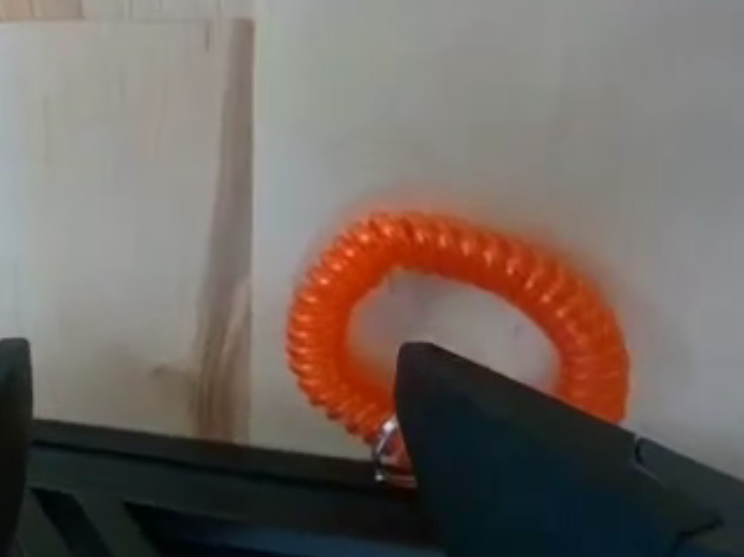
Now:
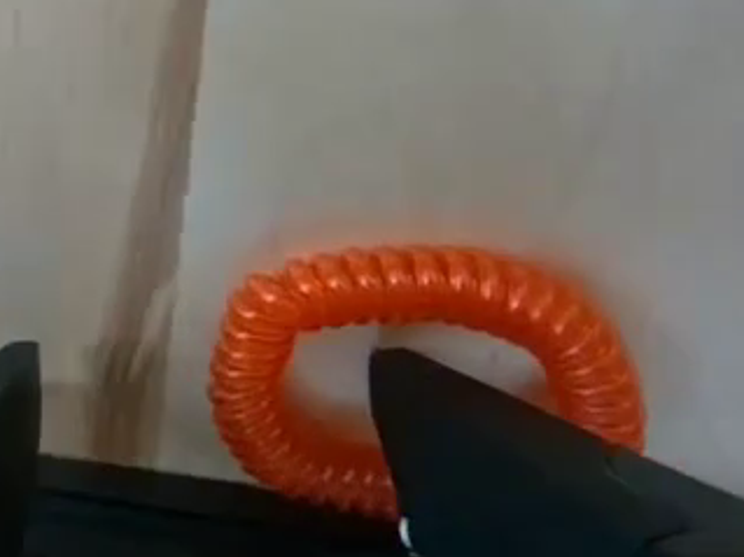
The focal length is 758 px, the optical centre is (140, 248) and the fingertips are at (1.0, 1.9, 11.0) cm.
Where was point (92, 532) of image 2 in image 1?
[200, 485]
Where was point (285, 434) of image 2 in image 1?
[353, 387]
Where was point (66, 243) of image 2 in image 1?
[166, 254]
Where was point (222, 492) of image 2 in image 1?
[310, 461]
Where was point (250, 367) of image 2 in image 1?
[317, 327]
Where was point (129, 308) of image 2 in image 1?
[216, 303]
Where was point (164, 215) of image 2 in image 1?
[237, 226]
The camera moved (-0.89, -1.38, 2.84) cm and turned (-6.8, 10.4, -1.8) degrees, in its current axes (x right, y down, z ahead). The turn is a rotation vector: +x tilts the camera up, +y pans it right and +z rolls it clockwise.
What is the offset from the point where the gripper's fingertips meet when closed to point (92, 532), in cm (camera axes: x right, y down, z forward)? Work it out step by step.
Match in image 1: (200, 485)
Lens distortion: small
Corrected for the turn = (200, 485) rotated by (6.8, -10.4, 1.8) degrees = (56, 389)
Disparity in y = 389 - 532 = -143 px
Pixels from centre = 389 - 248 = 141 px
Depth = (focal length × move down - pixels from centre × move ahead) / disparity = (758 × (-1.38) - 141 × 2.84) / (-143) = (-1046.04 - 400.44) / (-143) = -1446.48 / (-143) = 10.1 cm
Right of the camera = (x - centre x) × depth / focal length = (92 - 140) × 10.1 / 758 = -0.6 cm
Down from the camera = (y - centre y) × depth / focal length = (532 - 248) × 10.1 / 758 = 3.8 cm
Offset = (right, down, depth) - fingertips = (-0.6, 3.8, 10.1) - (1.0, 1.9, 11.0) = (-1.6, 1.9, -0.9) cm
Would closing now pinch that exact spot? maybe
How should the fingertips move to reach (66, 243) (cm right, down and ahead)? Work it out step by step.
Match in image 1: (166, 254)
Lens distortion: small
Corrected for the turn = (166, 254) rotated by (6.8, -10.4, 1.8) degrees = (28, 162)
Disparity in y = 162 - 243 = -81 px
Pixels from centre = 162 - 248 = -86 px
Depth = (focal length × move down - pixels from centre × move ahead) / disparity = (758 × (-1.38) - (-86) × 2.84) / (-81) = (-1046.04 - (-244.24)) / (-81) = -801.8 / (-81) = 9.9 cm
Right of the camera = (x - centre x) × depth / focal length = (66 - 140) × 9.9 / 758 = -1.0 cm
Down from the camera = (y - centre y) × depth / focal length = (243 - 248) × 9.9 / 758 = -0.1 cm
Offset = (right, down, depth) - fingertips = (-1.0, -0.1, 9.9) - (1.0, 1.9, 11.0) = (-2.0, -2.0, -1.1) cm
Would closing now pinch that exact spot? no
